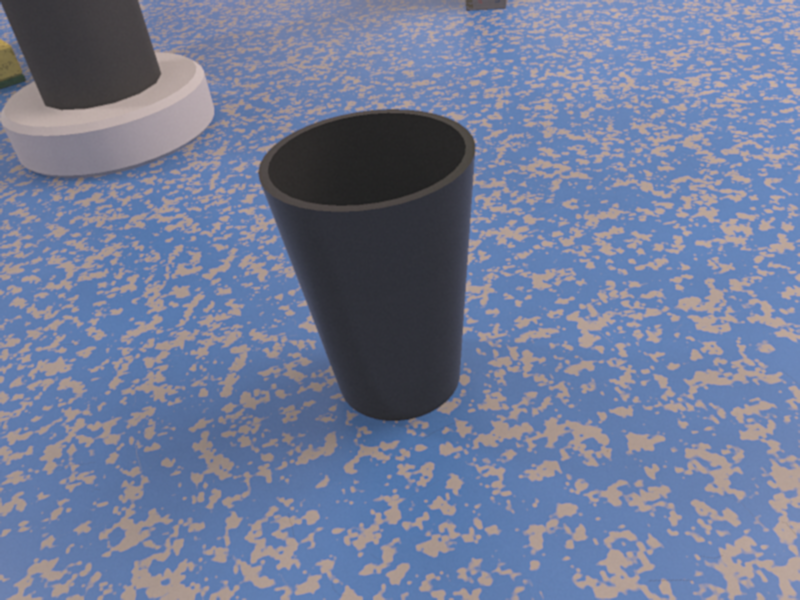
Q1. How far are the spot at pixel x=78, y=66 and the cup at pixel x=381, y=252 from each other in mm? Tell me briefly.
A1. approx 324 mm

Q2. Let me check the distance from the spot at pixel x=792, y=155 to the spot at pixel x=462, y=148. Give it in mm. Tell me briefly.
A2. About 246 mm apart.

Q3. For this image, determine the depth of the cup at pixel x=381, y=252. Give it in mm. Tell me briefly.
A3. Roughly 207 mm.

Q4. Need the farther of the spot at pixel x=389, y=130 and the spot at pixel x=78, y=66 from the camera. Tell me briefly.
A4. the spot at pixel x=78, y=66

